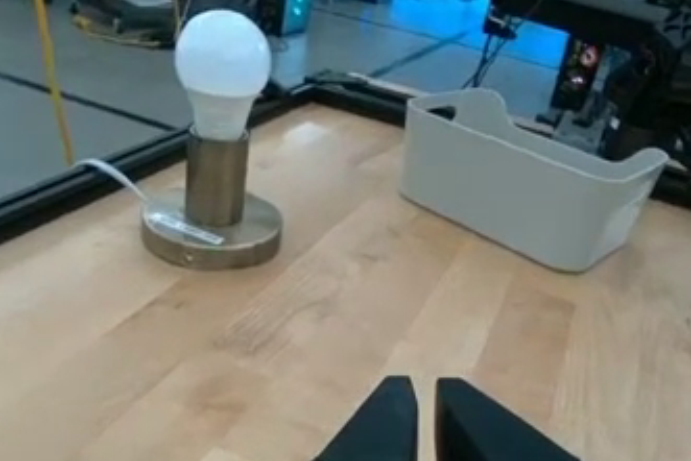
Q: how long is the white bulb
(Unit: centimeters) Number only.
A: 7.6
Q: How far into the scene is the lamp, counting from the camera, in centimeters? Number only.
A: 46.1
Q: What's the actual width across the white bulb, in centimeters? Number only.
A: 5.4
